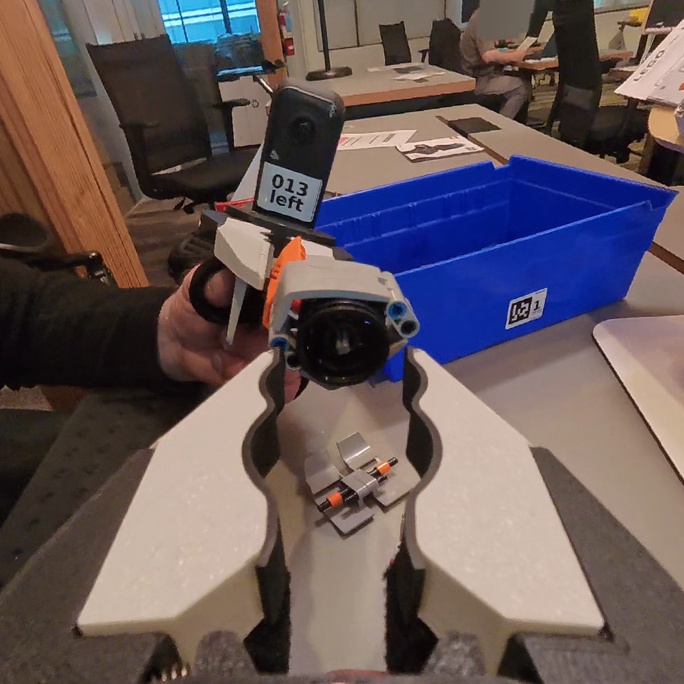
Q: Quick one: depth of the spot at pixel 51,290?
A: ~404 millimeters
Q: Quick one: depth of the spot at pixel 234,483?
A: ~81 millimeters
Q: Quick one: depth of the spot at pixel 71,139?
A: ~677 millimeters
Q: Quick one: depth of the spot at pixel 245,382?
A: ~113 millimeters
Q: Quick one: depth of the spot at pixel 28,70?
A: ~601 millimeters
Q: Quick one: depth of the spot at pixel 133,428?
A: ~350 millimeters
